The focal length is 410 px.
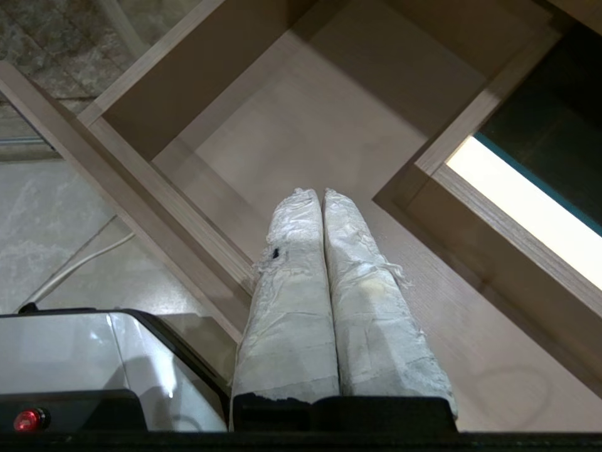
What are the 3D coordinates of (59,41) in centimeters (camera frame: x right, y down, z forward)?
(-52.9, -40.3, 85.9)

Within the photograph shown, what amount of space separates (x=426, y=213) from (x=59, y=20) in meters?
0.918

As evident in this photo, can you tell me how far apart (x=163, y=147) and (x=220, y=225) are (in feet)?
0.427

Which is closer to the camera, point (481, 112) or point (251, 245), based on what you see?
point (481, 112)

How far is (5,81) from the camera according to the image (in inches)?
11.99

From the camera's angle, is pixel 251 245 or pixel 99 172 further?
pixel 251 245

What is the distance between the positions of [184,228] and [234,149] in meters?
0.197

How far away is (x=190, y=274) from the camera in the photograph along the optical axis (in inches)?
10.47

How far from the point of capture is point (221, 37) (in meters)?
0.453

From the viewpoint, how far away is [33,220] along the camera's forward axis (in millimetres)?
783

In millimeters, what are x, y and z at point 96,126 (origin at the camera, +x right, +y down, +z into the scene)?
(-201, -98, 391)

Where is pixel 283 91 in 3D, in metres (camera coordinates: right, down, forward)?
(-0.023, -0.174, 0.526)

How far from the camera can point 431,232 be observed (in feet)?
1.496

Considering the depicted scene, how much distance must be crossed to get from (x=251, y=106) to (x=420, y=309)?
325 millimetres

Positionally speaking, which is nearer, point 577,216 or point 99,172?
point 99,172

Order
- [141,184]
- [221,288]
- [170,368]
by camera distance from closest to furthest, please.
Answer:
[221,288] < [141,184] < [170,368]

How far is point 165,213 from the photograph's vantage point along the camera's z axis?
1.127ft

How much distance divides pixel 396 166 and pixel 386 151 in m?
0.022

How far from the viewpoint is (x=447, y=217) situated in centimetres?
40.0

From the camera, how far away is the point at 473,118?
376 millimetres

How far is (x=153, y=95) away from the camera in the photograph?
1.419ft

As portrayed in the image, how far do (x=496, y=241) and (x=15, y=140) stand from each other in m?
0.877

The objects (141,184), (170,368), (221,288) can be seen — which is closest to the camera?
(221,288)
